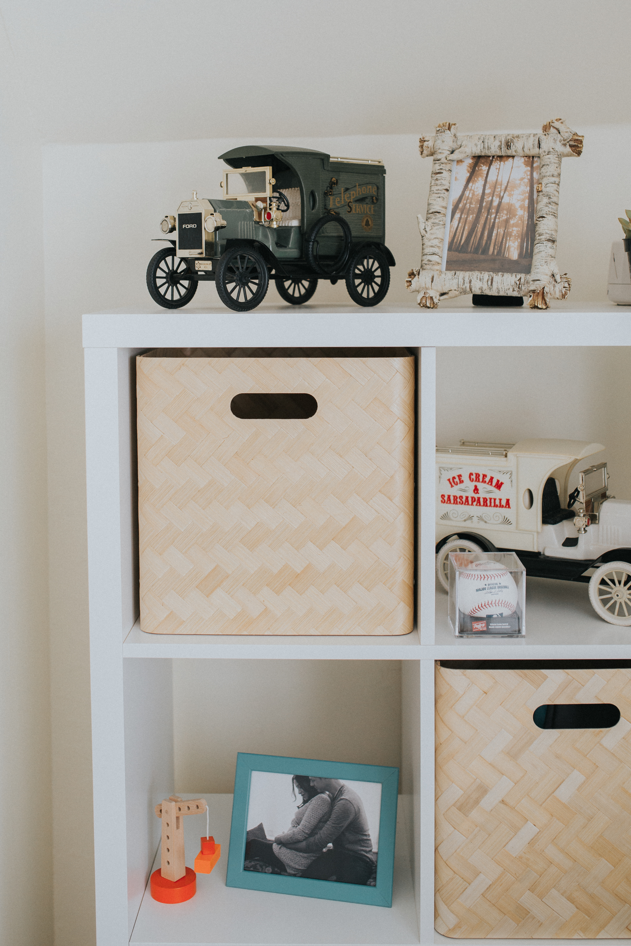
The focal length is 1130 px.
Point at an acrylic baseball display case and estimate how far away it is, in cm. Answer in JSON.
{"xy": [487, 594], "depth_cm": 129.7}
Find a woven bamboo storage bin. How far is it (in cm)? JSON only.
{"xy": [276, 494], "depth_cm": 128.2}
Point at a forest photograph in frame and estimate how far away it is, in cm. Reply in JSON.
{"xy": [492, 215], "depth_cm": 134.7}
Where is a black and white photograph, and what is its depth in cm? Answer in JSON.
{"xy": [313, 827], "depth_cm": 144.8}
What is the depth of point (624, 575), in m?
1.350
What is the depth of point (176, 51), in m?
1.498
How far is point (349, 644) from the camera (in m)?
1.277
